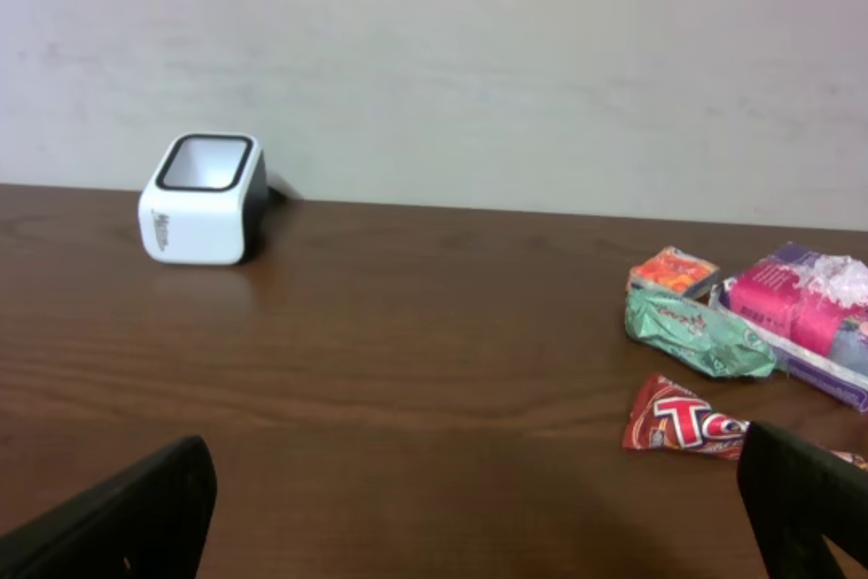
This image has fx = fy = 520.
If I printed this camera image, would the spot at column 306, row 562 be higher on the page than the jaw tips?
No.
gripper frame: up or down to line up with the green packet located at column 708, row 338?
Down.
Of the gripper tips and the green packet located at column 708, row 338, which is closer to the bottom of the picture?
The gripper tips.
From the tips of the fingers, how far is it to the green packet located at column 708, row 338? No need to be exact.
Approximately 13 in.
